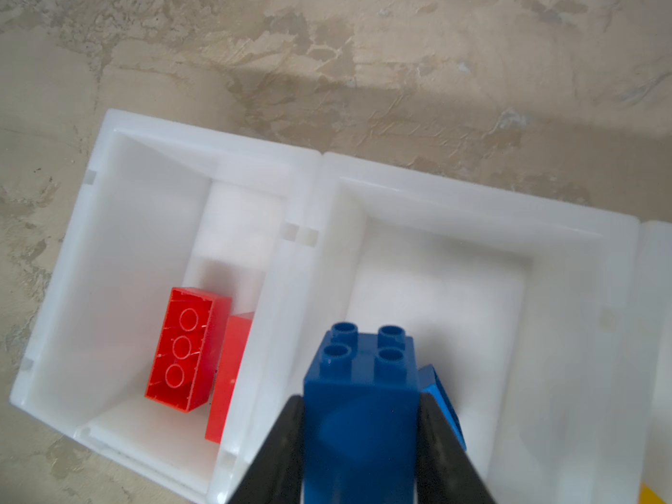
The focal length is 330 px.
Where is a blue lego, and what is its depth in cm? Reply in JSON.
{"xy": [360, 381], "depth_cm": 8.5}
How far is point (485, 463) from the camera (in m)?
0.18
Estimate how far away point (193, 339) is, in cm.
20.2
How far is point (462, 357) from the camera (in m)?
0.19
